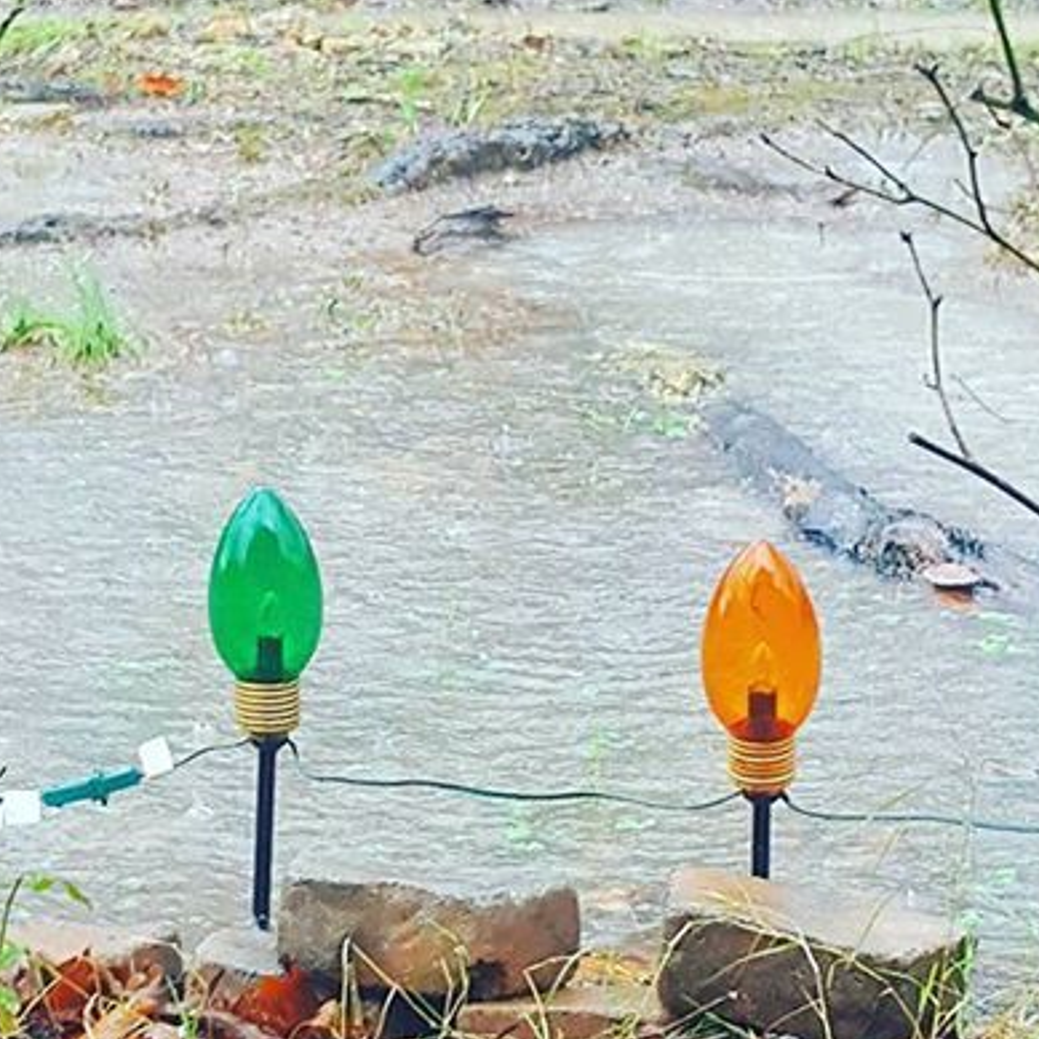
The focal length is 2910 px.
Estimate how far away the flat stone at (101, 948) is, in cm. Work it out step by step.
Opposite edges: (11, 939), (182, 956)
Real size ≈ 20.1 cm
Size in the image = √((182 − 11)² + (956 − 939)²) = 172 px
Depth = focal length × real size ÷ size in the image = 2910 × 20.1 ÷ 172 = 340.1 cm
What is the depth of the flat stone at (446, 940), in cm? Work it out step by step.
Opposite edges: (275, 936), (581, 946)
Real size ≈ 34.9 cm
Size in the image = √((581 − 275)² + (946 − 936)²) = 306 px
Depth = focal length × real size ÷ size in the image = 2910 × 34.9 ÷ 306 = 331.9 cm
